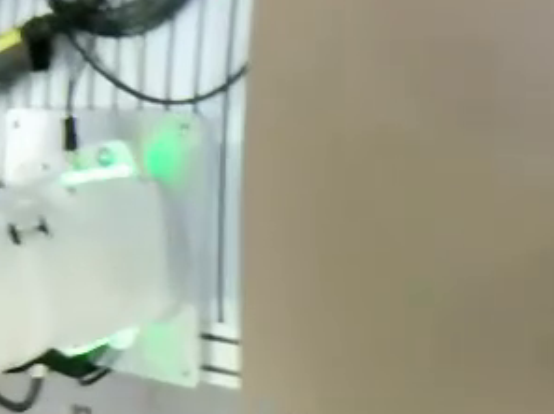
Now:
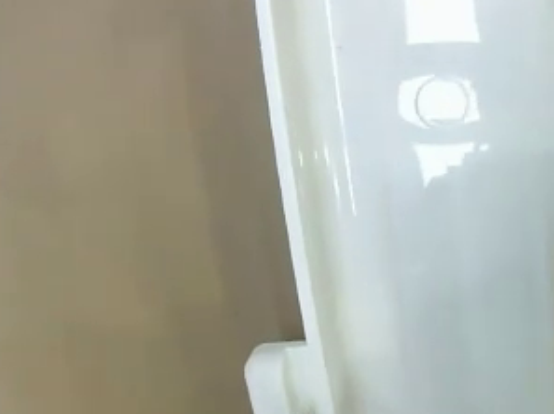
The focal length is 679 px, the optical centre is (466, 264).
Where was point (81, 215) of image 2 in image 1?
out of view
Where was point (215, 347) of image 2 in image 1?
out of view
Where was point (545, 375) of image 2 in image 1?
out of view
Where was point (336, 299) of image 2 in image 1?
out of view
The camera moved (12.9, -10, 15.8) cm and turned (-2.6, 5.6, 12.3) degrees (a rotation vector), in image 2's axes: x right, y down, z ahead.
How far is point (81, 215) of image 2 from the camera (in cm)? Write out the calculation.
Same point in image 1: out of view, so can't triangulate
Depth by eye ≈ 17.3 cm
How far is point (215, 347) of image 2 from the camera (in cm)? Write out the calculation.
Same point in image 1: out of view, so can't triangulate
Depth by eye ≈ 18.3 cm
